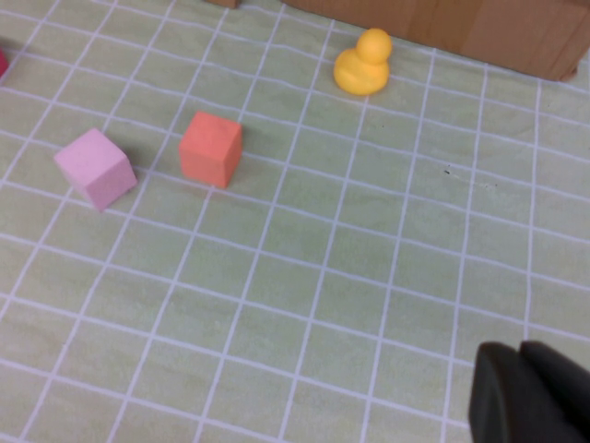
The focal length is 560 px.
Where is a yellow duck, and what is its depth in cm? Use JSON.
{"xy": [361, 68], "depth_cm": 46.1}
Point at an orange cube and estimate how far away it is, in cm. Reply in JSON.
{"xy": [209, 148], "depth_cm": 39.4}
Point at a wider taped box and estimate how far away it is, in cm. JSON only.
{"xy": [533, 37], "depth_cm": 47.1}
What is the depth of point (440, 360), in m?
0.370
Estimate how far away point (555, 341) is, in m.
0.383
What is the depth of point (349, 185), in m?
0.431
